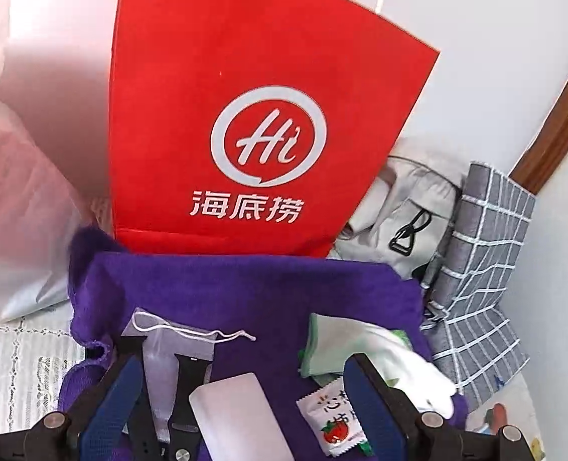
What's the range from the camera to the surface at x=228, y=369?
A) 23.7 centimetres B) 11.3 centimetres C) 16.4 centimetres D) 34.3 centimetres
A)

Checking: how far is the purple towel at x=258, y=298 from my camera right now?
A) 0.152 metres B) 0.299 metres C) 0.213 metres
B)

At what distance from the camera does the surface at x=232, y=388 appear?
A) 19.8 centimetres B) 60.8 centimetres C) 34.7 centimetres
A)

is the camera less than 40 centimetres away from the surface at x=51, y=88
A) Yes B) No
A)

